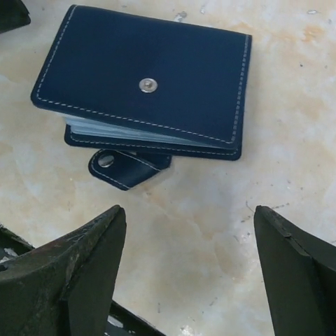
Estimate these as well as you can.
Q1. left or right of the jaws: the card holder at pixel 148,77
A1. The card holder at pixel 148,77? left.

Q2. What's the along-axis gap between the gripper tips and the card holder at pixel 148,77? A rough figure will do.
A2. That'd be 6 cm.

